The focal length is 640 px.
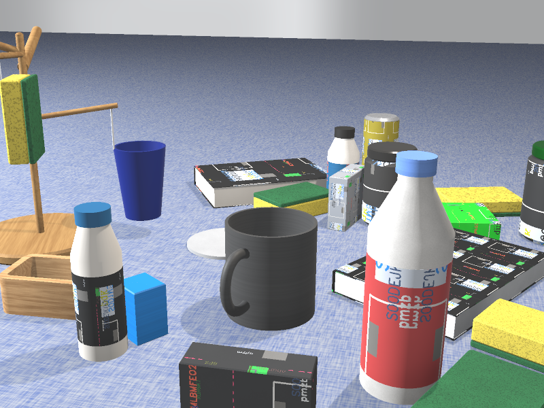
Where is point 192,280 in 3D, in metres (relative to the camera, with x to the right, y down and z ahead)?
(-0.090, 0.086, 0.718)

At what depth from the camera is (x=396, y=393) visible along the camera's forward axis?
499mm

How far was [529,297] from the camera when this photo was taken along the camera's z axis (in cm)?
68.4

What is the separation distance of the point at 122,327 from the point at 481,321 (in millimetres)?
319

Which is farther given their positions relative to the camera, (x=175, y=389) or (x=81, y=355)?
(x=81, y=355)

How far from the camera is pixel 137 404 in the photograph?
49.8 cm

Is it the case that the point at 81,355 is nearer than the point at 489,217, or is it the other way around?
the point at 81,355

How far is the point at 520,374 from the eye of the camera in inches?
18.84

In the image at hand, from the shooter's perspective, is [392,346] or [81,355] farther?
[81,355]

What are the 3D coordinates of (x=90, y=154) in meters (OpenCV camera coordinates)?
(-0.367, -0.101, 1.293)

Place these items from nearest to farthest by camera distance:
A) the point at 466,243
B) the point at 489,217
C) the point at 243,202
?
the point at 466,243 → the point at 489,217 → the point at 243,202

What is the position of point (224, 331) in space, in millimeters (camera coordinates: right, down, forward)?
(-46, 121, 609)

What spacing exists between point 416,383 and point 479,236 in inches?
13.27

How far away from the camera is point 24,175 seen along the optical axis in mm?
1132

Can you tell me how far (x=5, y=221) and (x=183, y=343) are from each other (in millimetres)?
402

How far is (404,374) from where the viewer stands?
49.2cm

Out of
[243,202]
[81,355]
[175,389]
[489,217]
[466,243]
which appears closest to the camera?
[175,389]

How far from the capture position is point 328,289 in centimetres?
69.9

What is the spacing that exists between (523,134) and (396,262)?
1.186m

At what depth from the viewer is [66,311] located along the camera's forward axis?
0.626 m

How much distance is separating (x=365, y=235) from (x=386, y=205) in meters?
0.384

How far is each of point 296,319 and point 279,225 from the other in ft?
0.345

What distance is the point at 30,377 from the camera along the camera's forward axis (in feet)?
1.746
